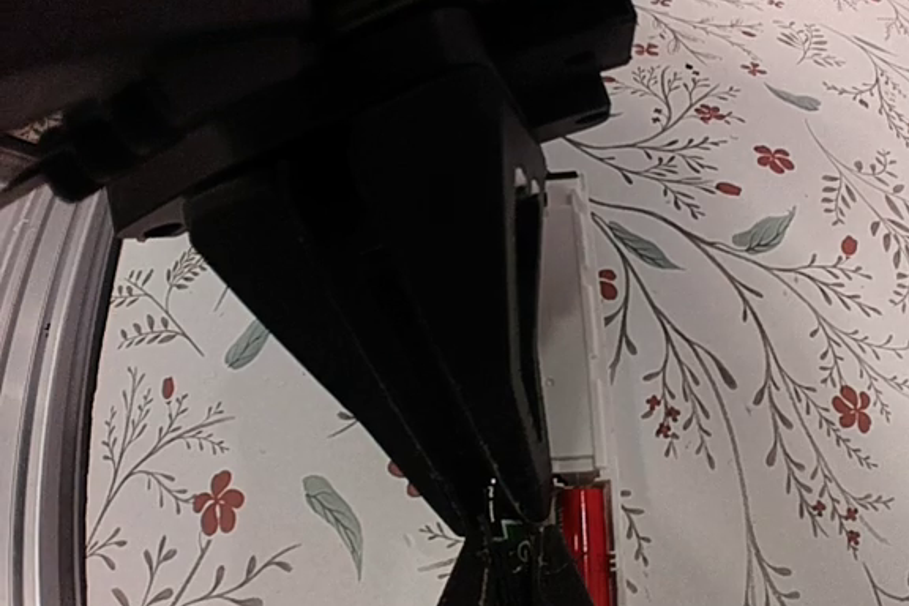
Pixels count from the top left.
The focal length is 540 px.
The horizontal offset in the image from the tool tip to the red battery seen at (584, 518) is 1.5 cm right.
